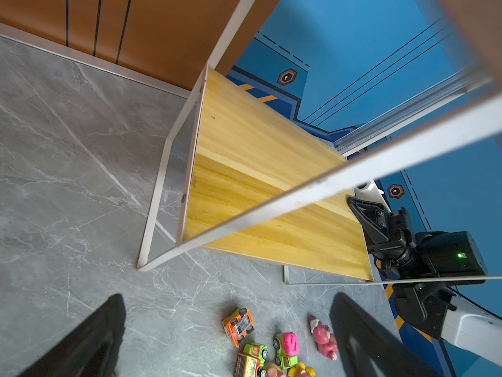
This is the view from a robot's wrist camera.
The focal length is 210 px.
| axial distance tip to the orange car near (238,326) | 12.7 centimeters. |
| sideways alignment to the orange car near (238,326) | 1.5 centimeters to the right. |
